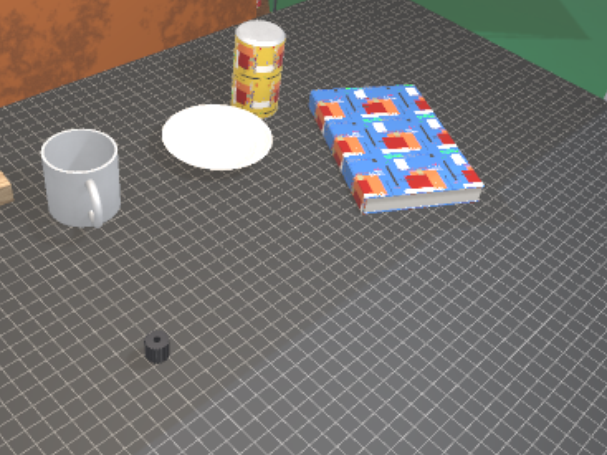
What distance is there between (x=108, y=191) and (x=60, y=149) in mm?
79

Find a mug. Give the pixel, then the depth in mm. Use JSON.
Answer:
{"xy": [86, 186], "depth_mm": 794}

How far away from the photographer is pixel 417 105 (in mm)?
1065

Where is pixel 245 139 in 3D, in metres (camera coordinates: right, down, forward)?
(-0.076, -0.117, 0.989)

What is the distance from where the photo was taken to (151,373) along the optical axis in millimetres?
711

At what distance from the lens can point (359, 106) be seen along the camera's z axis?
3.425ft

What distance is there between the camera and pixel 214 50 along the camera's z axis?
1159 mm

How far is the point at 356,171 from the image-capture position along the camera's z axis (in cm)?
93.5

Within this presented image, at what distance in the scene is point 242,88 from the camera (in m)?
1.00

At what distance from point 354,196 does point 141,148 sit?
0.28m

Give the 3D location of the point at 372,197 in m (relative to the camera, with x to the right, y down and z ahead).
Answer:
(0.085, -0.037, 0.900)

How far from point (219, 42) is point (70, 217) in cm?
46.6

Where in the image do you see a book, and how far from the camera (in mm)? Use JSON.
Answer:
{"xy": [392, 149], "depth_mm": 978}

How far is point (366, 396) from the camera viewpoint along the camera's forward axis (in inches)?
28.37

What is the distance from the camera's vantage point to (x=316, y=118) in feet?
3.43
